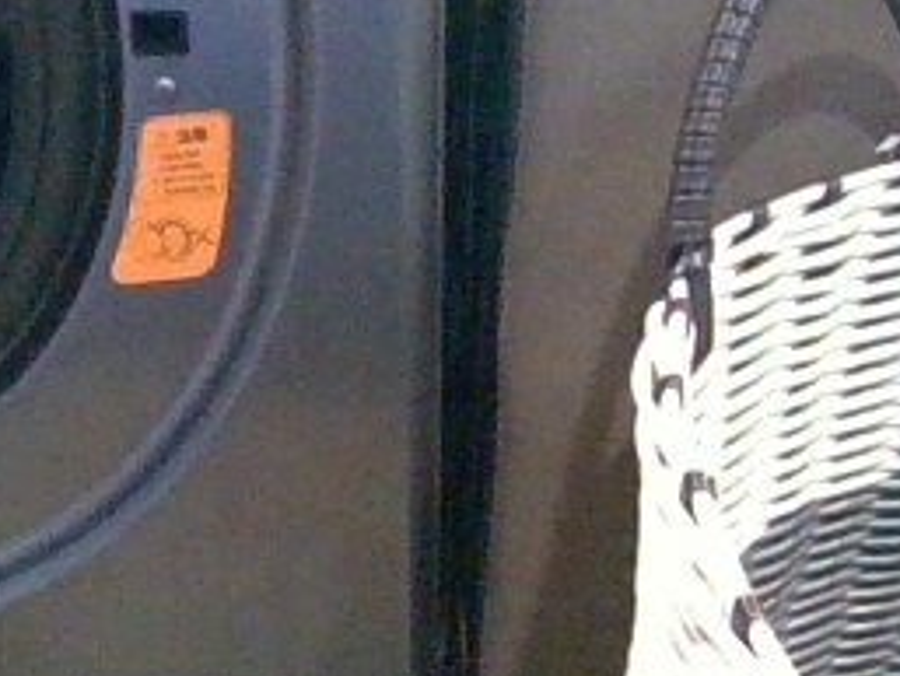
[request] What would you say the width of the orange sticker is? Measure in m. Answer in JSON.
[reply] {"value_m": 0.028}
